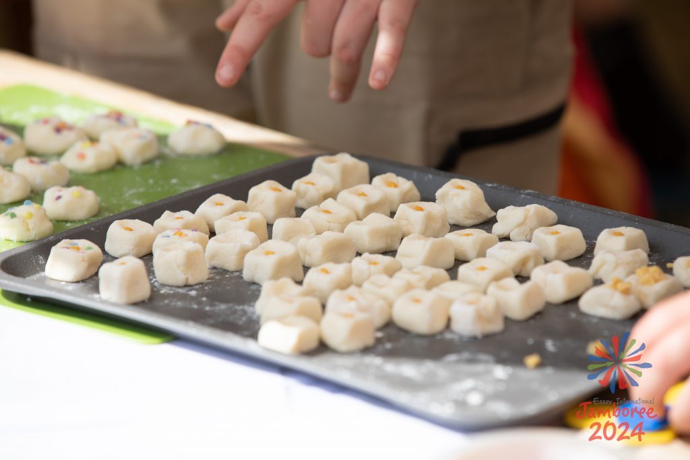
What distance separates the white dough ball at (522,221) from the camera? Tell me briefly.
=> Its depth is about 0.709 meters.
Where along the depth axis is point (180,395), counting from the camera? Tell me briefly.
=> Roughly 0.575 meters from the viewpoint.
Please determine how far apart the white fondant sweet at (290,335) and the white dough ball at (522,221) are. Tell me briefly.
=> Roughly 0.178 meters in a straight line.
